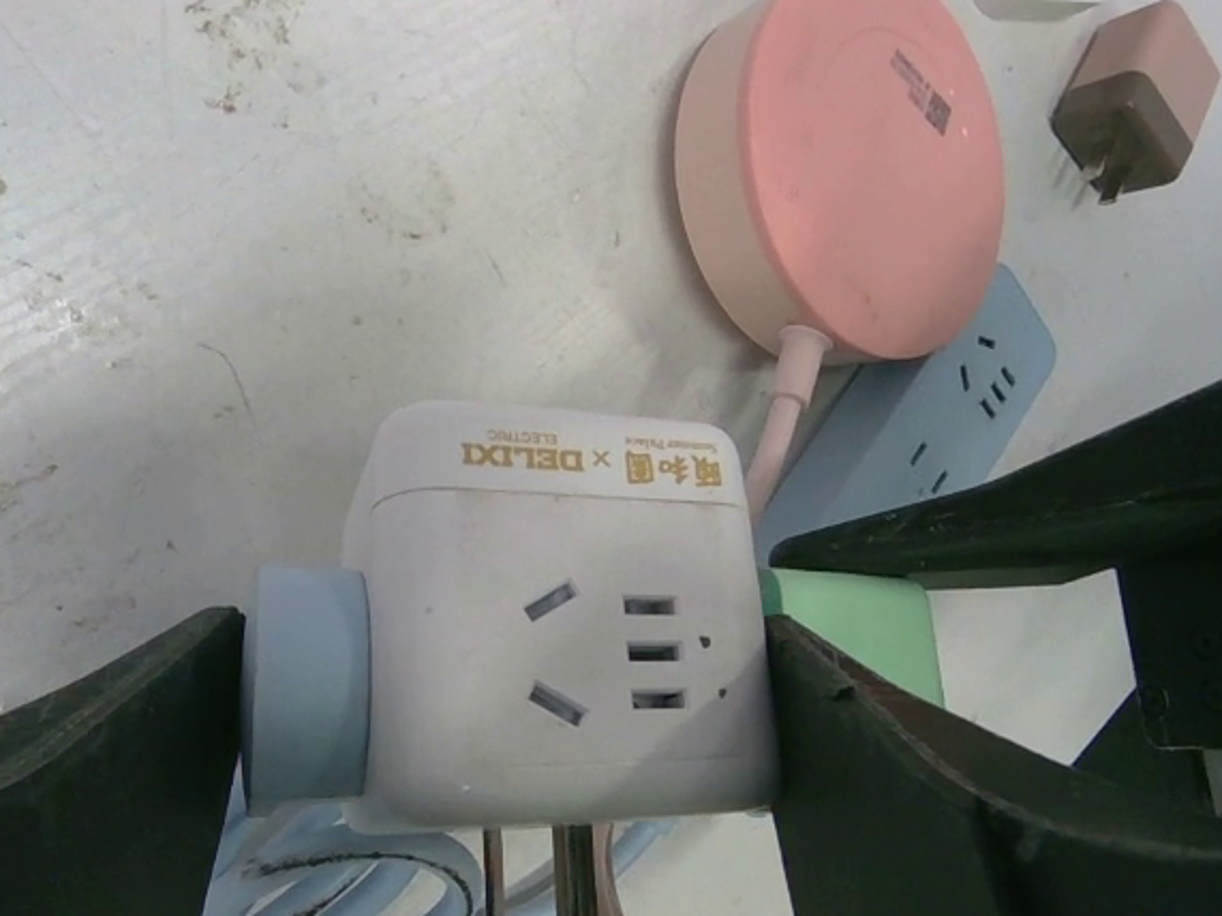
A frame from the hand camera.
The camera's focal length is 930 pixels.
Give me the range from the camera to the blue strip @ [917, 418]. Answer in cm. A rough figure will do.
26 centimeters
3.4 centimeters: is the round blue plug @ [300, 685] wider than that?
No
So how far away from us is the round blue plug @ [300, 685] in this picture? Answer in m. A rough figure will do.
0.12 meters
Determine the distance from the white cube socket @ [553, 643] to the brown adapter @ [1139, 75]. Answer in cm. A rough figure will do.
30 centimeters
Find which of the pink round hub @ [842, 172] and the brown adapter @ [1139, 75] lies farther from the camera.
The brown adapter
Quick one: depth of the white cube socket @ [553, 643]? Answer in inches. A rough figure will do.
5 inches
